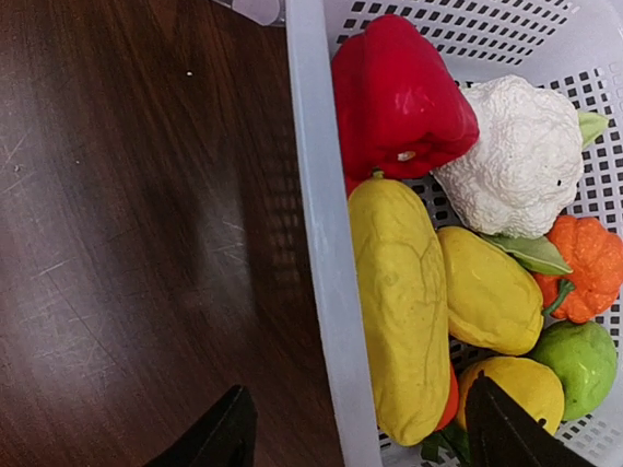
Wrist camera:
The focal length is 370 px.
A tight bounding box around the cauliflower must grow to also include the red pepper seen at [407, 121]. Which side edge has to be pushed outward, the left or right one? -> Left.
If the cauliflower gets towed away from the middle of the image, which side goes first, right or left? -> Right.
